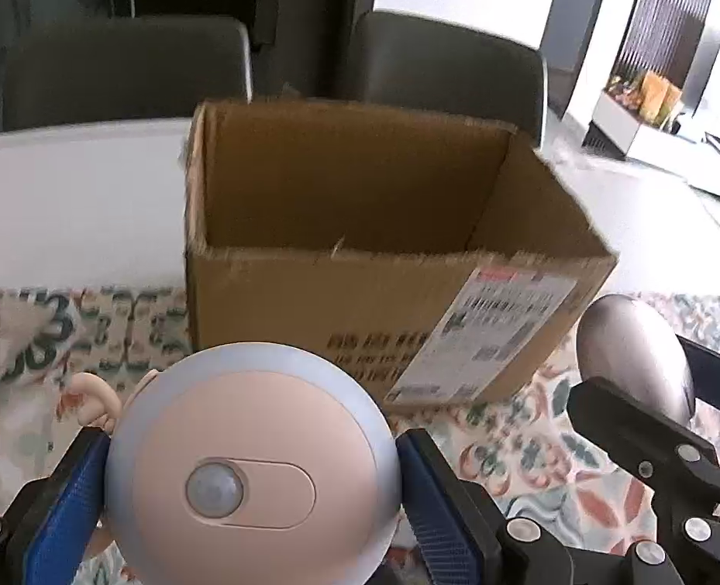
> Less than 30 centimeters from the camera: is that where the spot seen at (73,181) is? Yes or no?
no
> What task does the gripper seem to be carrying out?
It seems to be moving a round object, perhaps to put it into the open cardboard box or after taking it out.
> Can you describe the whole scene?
An open cardboard box with a printed label sits on a table partly covered with a colourful patterned cloth. In front of it, a gripper holds a round pink and pale blue item, and another gripper-like part with a shiny rounded silver piece is at the right. Dark chairs stand behind the table.
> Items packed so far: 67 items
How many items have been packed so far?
67 items have been packed so far.
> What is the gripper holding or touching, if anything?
It is holding a round pink object with a pale blue rim and a small dome on its face.
